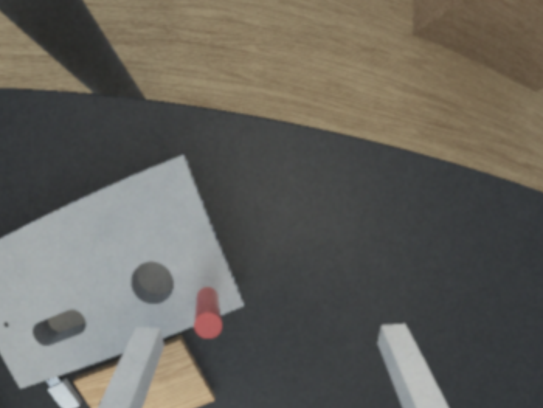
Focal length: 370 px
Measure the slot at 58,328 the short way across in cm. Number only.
1.8
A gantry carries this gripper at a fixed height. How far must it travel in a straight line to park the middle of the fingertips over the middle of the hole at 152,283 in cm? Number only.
6.0
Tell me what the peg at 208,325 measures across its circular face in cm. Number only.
1.4
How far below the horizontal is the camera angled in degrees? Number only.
80
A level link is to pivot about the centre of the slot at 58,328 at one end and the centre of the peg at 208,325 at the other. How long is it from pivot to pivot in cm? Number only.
10.4
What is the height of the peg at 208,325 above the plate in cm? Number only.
5.0
